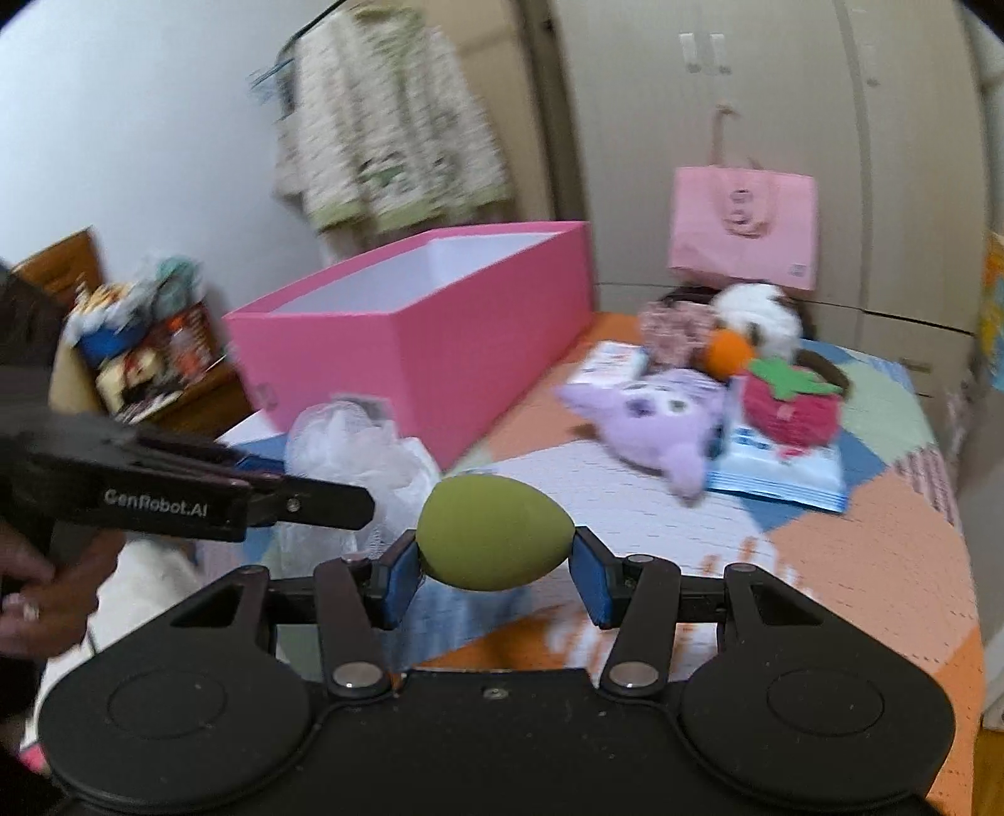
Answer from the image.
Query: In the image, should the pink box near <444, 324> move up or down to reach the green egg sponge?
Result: Down
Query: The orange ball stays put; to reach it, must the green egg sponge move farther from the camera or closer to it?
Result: Farther
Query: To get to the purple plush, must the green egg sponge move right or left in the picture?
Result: Right
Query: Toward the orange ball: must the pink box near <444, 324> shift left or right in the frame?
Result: Right
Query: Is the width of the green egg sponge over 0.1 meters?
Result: No
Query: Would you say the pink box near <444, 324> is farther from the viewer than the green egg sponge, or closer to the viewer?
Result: Farther
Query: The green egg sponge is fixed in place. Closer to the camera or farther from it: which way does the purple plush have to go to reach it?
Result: Closer
